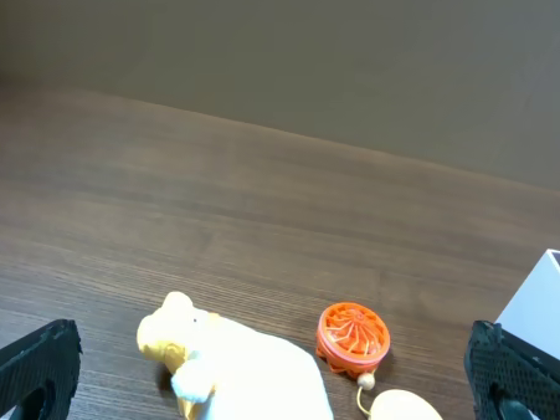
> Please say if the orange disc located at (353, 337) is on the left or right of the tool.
Right.
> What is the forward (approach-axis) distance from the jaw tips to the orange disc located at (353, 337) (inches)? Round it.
6 in.
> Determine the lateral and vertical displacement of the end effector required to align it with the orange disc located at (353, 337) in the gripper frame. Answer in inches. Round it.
2 in to the right / 6 in down.
